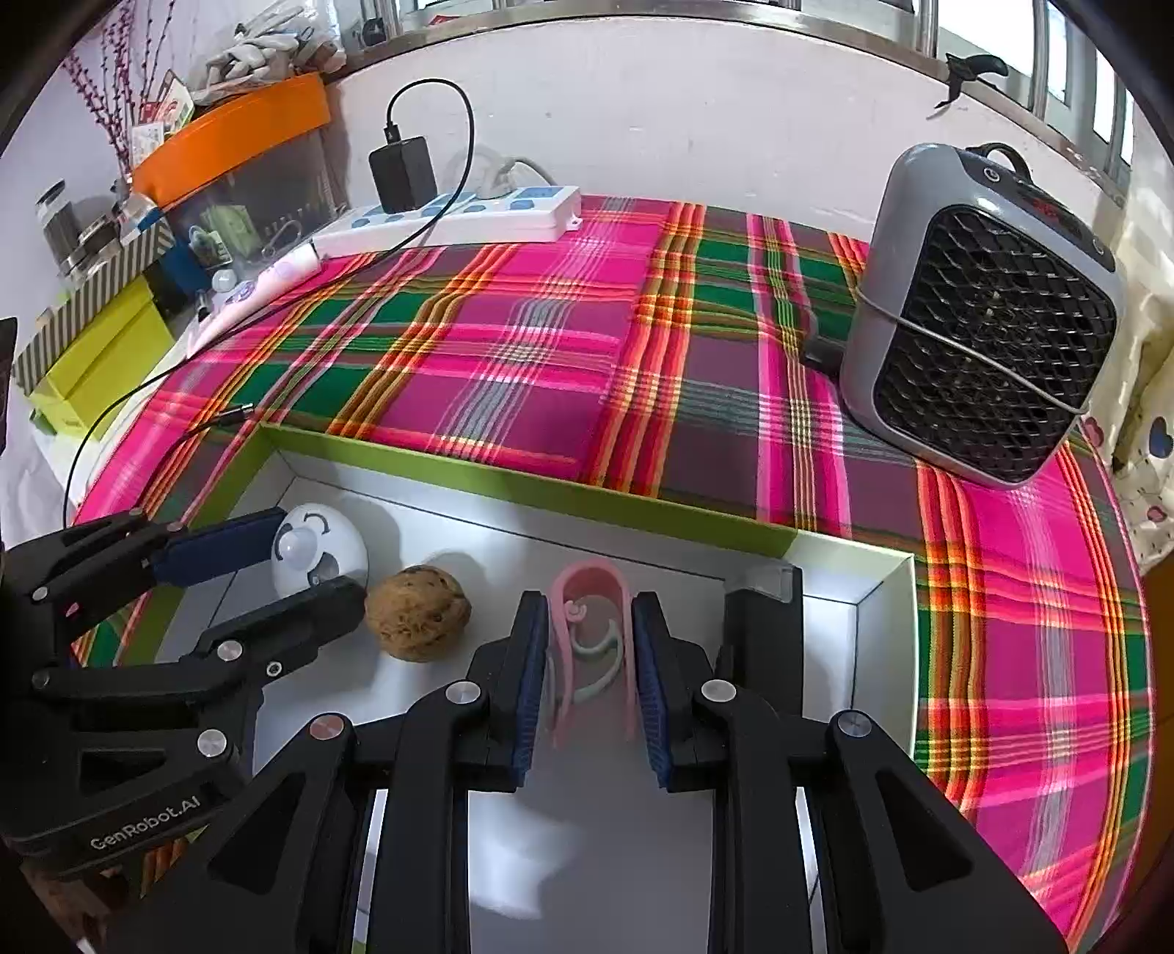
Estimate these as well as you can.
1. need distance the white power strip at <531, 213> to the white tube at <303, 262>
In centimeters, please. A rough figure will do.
approximately 21cm
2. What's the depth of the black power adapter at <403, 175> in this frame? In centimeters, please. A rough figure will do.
approximately 29cm
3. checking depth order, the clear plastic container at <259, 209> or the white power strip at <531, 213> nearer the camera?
the white power strip
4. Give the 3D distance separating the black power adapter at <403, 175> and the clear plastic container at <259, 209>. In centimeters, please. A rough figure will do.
approximately 22cm
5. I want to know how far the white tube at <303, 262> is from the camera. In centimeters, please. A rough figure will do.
approximately 30cm
